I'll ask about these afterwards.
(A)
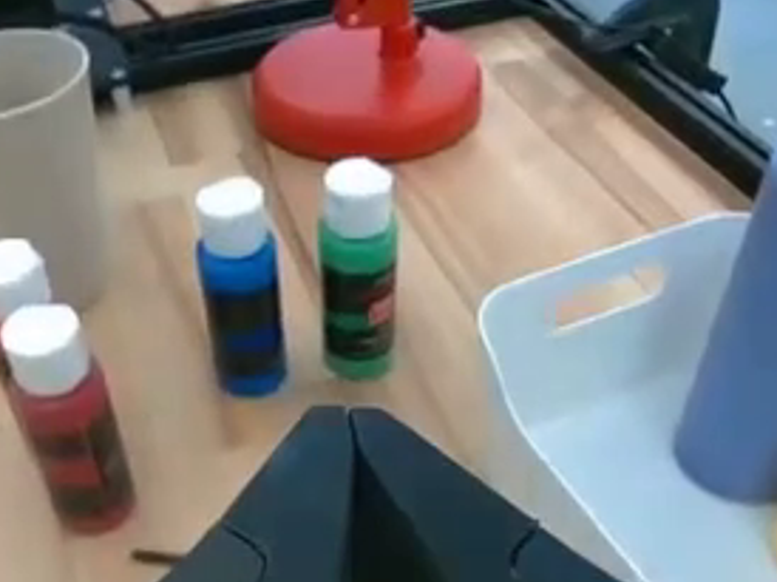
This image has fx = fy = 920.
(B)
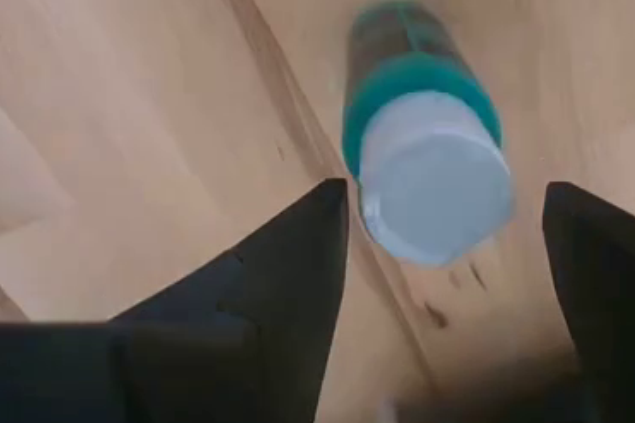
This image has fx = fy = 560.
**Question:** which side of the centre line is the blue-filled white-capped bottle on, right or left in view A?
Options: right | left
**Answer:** left

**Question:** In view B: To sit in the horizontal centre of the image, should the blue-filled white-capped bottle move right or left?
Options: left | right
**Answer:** left

